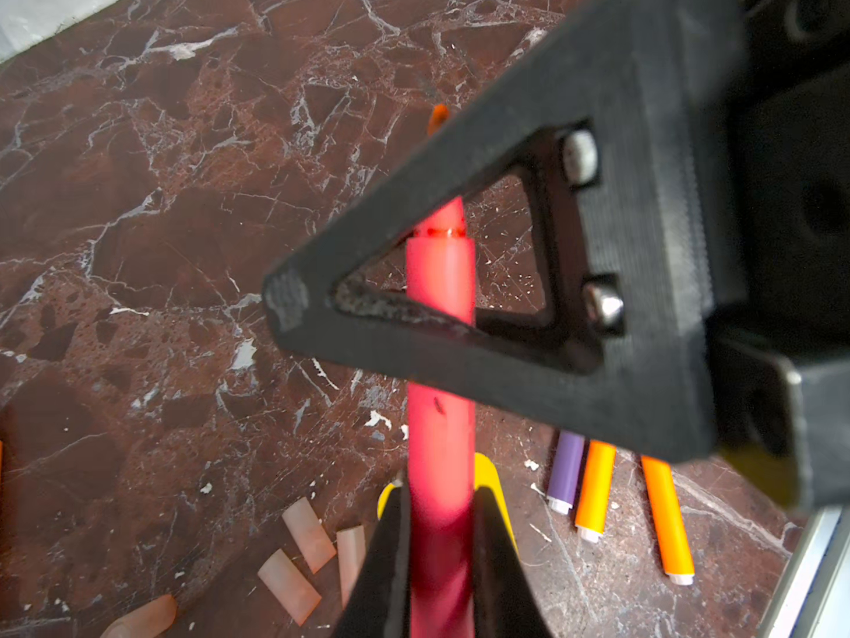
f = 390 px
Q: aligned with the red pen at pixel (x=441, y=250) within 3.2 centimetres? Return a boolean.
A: false
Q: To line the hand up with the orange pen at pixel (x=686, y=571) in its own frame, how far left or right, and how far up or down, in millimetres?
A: It's 139 millimetres right and 148 millimetres down in the gripper's frame.
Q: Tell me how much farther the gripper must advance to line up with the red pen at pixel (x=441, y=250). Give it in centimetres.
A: Roughly 1.2 centimetres ahead of the tips.
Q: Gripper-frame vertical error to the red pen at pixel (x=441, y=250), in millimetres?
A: The up/down move of the end effector in its own frame that lines it up with the red pen at pixel (x=441, y=250) is 58 millimetres up.
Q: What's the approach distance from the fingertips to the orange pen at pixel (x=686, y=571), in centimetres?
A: About 6.9 centimetres along the axis.
